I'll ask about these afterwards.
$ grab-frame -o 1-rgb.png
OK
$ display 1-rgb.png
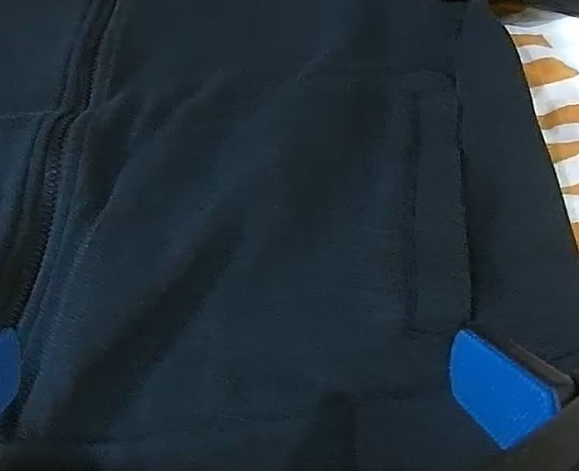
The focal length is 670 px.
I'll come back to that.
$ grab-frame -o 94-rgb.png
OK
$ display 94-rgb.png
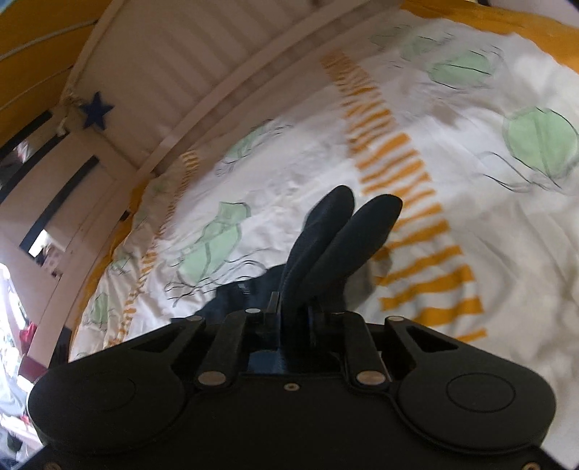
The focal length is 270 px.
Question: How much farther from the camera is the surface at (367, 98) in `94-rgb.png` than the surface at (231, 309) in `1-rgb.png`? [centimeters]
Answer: 27.3 centimeters

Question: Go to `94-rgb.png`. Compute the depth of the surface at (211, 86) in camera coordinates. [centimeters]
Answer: 110.2 centimeters

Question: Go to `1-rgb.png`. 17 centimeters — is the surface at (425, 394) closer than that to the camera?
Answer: no

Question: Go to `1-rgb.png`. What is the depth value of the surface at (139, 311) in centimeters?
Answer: 24.0 centimeters

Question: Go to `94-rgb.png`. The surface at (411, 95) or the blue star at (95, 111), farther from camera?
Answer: the blue star at (95, 111)

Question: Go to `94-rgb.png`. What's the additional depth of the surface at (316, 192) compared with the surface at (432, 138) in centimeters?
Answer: 13.7 centimeters

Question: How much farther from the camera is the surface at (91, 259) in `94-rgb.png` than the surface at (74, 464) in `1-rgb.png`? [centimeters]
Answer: 85.1 centimeters

